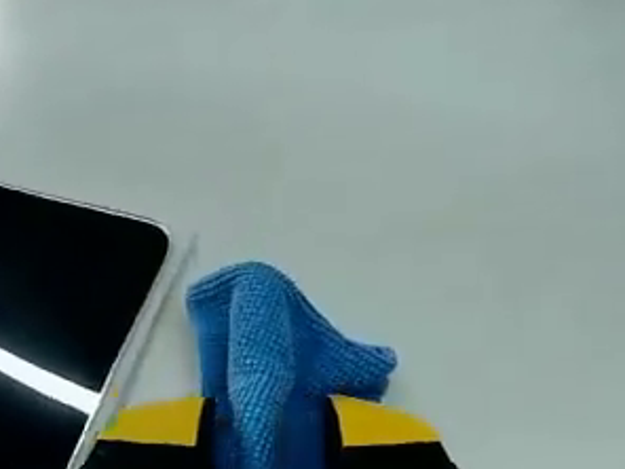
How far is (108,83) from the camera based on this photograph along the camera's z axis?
26.6 cm

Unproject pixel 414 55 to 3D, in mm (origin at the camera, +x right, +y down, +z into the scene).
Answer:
(81, -133, 313)

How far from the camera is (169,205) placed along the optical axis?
0.641ft

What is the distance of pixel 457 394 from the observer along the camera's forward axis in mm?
146

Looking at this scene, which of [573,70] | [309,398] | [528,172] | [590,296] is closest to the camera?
[309,398]

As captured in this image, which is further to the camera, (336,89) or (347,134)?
(336,89)

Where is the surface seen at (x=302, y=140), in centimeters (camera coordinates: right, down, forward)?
(-0.4, -5.0, 23.3)

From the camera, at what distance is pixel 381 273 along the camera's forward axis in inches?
7.06

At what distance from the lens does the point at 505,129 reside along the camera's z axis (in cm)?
25.6

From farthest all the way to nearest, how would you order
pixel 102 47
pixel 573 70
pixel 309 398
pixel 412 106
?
pixel 573 70 → pixel 102 47 → pixel 412 106 → pixel 309 398

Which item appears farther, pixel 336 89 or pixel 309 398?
pixel 336 89

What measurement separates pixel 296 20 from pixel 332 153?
0.594 feet

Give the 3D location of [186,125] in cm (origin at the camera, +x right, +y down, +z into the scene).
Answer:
(-6.9, -6.1, 23.6)

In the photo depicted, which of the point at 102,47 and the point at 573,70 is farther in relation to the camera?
the point at 573,70

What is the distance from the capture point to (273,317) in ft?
0.39

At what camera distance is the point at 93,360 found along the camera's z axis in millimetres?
139

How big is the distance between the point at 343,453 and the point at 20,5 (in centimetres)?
56.0

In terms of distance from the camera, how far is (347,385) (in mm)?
122

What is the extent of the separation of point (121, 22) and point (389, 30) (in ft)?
0.78

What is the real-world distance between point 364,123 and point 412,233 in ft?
0.27

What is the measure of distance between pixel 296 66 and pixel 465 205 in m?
0.15

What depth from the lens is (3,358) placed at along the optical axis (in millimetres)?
133

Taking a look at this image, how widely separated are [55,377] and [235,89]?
198mm
